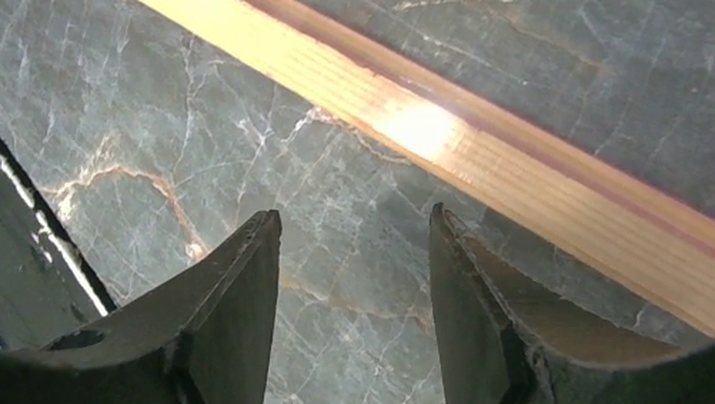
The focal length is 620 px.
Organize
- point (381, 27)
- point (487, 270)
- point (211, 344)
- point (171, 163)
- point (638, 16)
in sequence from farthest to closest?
point (171, 163) > point (381, 27) > point (638, 16) > point (487, 270) > point (211, 344)

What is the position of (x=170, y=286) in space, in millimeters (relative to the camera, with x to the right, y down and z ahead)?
(-29, 13, 98)

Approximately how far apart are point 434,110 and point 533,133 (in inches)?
1.05

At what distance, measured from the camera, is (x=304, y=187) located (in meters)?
0.188

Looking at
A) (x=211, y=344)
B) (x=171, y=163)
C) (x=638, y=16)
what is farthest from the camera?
(x=171, y=163)

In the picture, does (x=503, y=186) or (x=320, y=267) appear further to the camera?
(x=320, y=267)

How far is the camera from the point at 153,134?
211 millimetres

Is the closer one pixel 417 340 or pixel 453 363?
pixel 453 363

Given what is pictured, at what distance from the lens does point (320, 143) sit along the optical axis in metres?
0.184

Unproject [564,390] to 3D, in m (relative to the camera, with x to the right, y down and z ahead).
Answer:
(0.016, 0.015, 0.049)

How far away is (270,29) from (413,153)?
57 mm

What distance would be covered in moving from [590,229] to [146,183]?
0.145 m

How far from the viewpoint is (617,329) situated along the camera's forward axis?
0.261 feet

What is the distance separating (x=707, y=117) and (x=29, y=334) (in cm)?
24.9

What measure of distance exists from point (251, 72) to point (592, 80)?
10.0 centimetres

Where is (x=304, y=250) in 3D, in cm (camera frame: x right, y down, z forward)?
(-1.6, 1.5, 19.1)

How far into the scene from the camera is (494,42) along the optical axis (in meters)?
0.158

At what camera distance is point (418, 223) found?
0.175 m

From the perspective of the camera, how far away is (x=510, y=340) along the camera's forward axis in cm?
7.4

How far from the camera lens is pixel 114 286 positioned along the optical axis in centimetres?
22.8

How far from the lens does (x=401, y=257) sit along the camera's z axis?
17.8 cm

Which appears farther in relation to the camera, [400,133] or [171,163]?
[171,163]
